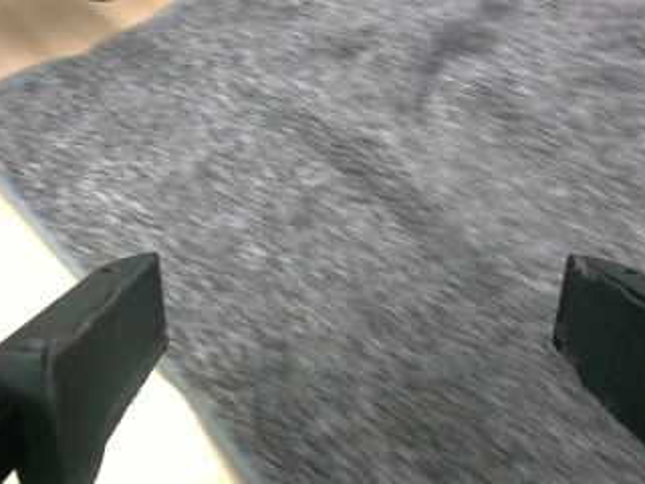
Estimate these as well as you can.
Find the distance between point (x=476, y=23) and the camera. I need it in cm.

Around 20.5 cm.

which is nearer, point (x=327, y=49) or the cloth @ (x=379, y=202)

The cloth @ (x=379, y=202).

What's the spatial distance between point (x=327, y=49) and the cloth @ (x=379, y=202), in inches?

Around 3.3 in.

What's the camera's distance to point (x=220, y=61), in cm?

Around 19.6 cm.

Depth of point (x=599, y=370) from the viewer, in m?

Around 0.080 m.

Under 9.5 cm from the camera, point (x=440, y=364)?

No.

